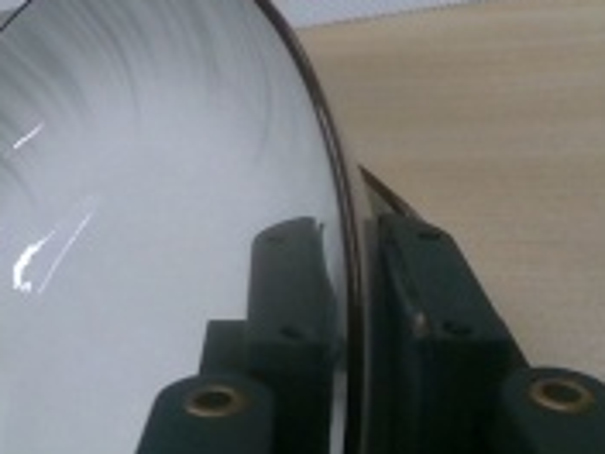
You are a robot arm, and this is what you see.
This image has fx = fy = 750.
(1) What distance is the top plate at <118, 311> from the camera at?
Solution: 17.9 centimeters
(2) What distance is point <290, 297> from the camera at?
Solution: 8.3 centimeters
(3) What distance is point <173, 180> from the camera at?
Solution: 17.5 centimeters
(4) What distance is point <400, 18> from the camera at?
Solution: 22.6 centimeters
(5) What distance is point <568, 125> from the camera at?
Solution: 17.7 centimeters
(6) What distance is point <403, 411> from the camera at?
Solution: 7.9 centimeters
